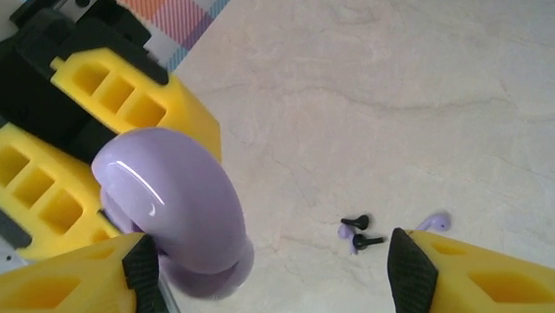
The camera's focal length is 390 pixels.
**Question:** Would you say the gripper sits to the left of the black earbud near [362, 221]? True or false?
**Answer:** True.

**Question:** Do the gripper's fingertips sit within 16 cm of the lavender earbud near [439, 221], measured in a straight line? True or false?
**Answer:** False.

